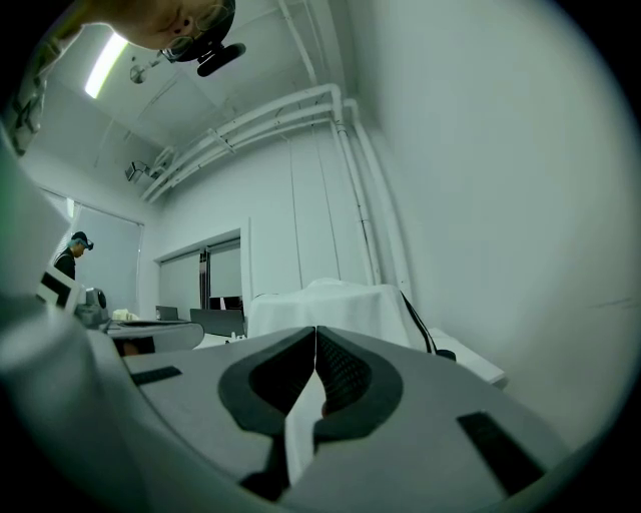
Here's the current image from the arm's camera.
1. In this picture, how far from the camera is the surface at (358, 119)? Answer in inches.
47.2 inches
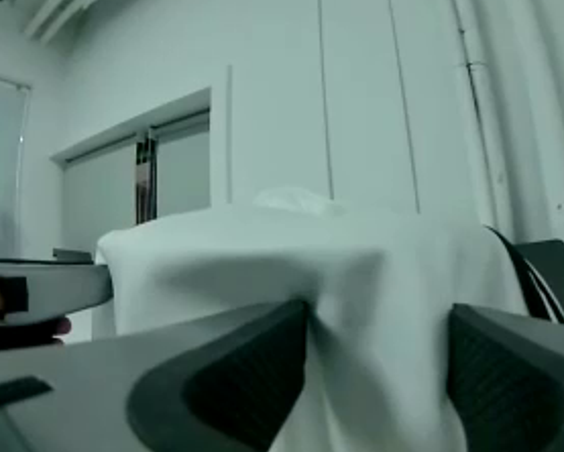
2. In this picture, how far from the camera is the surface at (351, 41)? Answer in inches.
38.9 inches
